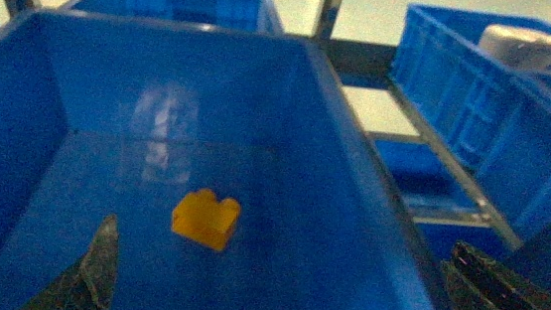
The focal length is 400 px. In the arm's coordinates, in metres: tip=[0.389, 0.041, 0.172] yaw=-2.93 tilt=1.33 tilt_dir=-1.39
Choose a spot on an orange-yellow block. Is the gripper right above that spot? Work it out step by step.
Orange-yellow block: pixel (204, 220)
Spot straight below the gripper: below the picture
Offset right in the picture ≈ -0.027 m
Offset up in the picture ≈ 0.216 m
Picture right, in the arm's axes = (cos(yaw), sin(yaw)) = (cos(-2.93), sin(-2.93)) = (-0.978, -0.210)
Picture up, in the arm's axes = (-sin(yaw), cos(yaw)) = (0.210, -0.978)
Move = offset right · picture right + offset up · picture up = -0.027 · (-0.978, -0.210) + 0.216 · (0.210, -0.978) = (0.072, -0.206) m
New position = tip + move = (0.389, 0.041) + (0.072, -0.206) = (0.461, -0.165) m
Length of the move = √(0.072² + (-0.206)²) = 0.218 m
Lined up (within 0.02 m)? 0.218 ≥ 0.02, so no
